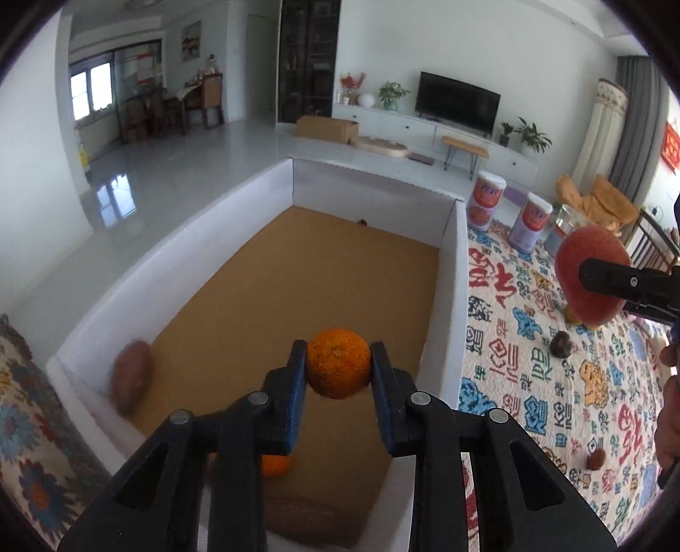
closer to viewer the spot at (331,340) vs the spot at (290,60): The spot at (331,340).
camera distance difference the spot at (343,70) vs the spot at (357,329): 192 centimeters.
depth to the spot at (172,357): 24 centimeters.
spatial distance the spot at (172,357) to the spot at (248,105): 448 centimeters.
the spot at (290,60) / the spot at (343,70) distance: 70 centimeters.
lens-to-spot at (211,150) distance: 232 centimeters.
